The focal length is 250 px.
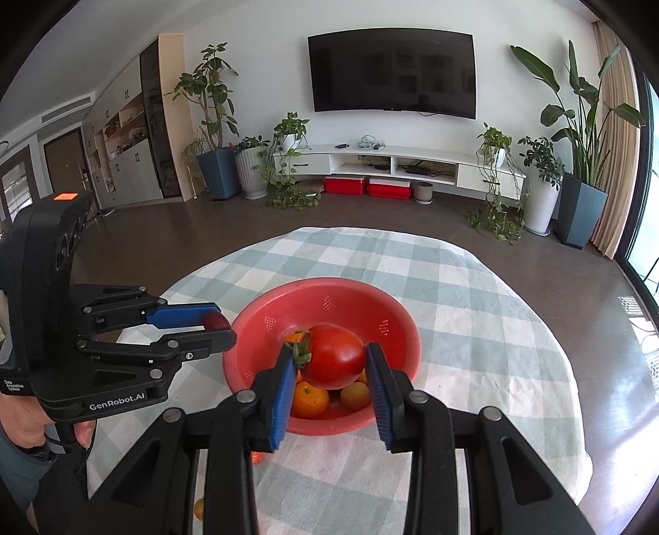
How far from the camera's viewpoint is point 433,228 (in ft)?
5.077

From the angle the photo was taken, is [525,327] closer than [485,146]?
Yes

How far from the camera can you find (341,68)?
1.495 m

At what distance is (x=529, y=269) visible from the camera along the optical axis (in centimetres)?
115.5

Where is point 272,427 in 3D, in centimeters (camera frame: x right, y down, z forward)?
(-1.7, 4.2, 6.5)

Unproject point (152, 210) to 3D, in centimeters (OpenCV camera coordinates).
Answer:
(-241.4, -102.2, 269.3)

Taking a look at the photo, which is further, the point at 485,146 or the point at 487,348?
the point at 485,146

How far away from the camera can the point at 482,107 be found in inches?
51.92

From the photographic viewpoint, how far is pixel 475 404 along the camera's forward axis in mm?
218

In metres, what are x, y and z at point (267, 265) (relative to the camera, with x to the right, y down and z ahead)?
(-0.116, -0.037, 0.452)

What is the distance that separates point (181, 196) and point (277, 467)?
3325 mm

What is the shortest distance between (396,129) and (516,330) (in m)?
2.029

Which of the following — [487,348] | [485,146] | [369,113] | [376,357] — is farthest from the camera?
[369,113]

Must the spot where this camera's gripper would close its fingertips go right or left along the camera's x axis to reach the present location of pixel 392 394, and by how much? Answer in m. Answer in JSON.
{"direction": "right", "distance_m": 0.019}

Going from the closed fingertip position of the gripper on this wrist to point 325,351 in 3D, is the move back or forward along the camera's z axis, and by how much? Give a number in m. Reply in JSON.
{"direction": "back", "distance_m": 0.023}

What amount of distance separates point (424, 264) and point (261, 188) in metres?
2.145

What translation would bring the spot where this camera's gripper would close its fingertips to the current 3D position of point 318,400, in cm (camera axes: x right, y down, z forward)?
(-1.2, 7.0, 9.0)

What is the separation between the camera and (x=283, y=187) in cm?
208.0

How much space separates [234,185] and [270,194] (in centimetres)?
44.5

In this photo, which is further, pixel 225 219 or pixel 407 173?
pixel 225 219

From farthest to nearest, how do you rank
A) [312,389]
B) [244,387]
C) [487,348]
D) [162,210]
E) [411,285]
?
[162,210] → [411,285] → [487,348] → [312,389] → [244,387]

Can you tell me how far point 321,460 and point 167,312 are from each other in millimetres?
185

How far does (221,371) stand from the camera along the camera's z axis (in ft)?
0.913

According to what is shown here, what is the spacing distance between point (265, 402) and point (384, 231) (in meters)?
0.495

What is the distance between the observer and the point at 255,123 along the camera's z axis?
80.35 inches

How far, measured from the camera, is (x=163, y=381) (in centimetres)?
10.2

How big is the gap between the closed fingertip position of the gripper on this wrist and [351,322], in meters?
0.187
